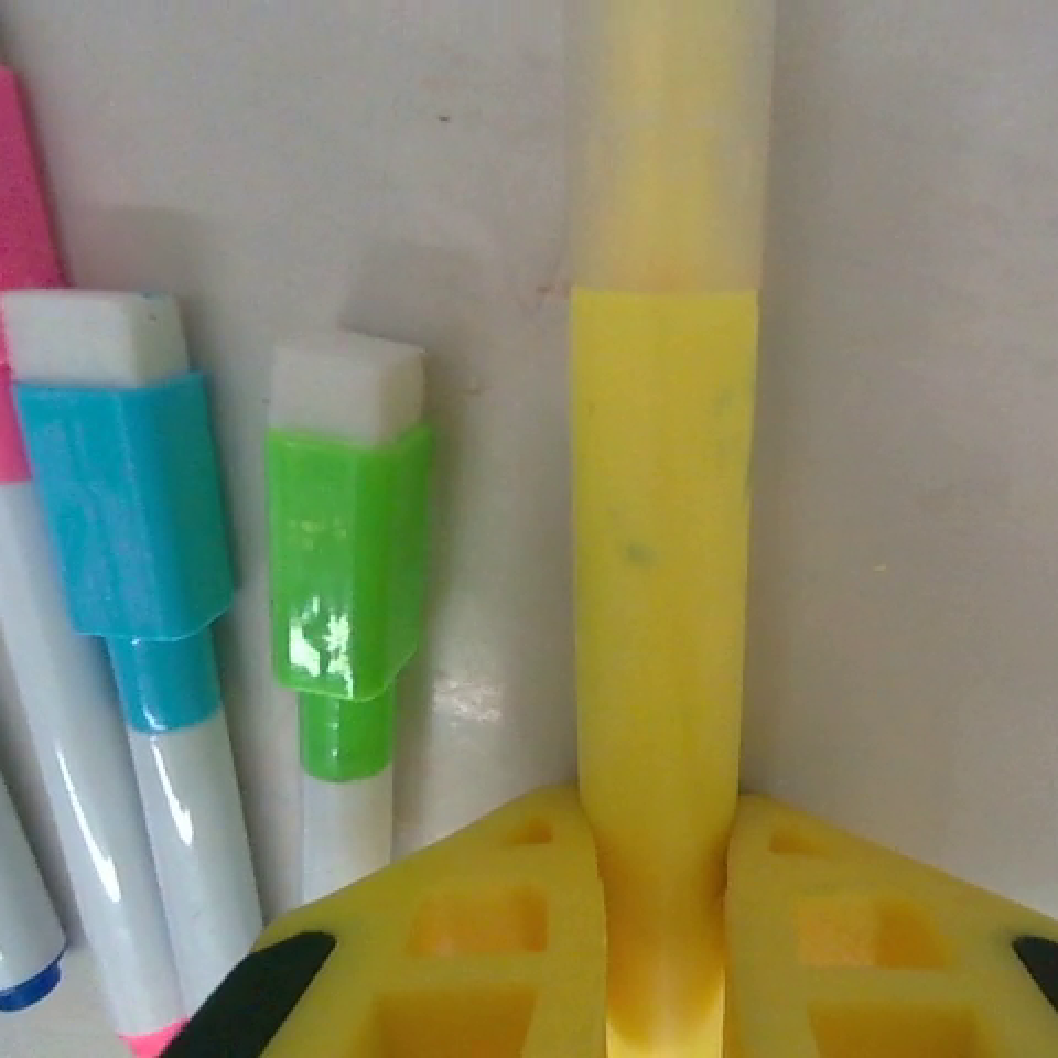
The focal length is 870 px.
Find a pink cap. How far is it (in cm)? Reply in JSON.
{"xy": [7, 241], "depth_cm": 7.2}
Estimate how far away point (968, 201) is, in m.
0.069
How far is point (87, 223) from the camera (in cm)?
7.7
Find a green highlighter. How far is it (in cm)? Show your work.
Position in the image: (349, 439)
Opposite edges: (272, 616), (422, 616)
Apparent size = 422 − 272 = 150 px
Real size ≈ 1.3 cm
Depth = focal length × real size ÷ apparent size = 870 × 1.3 ÷ 150 = 7.5 cm
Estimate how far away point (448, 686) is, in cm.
9.0
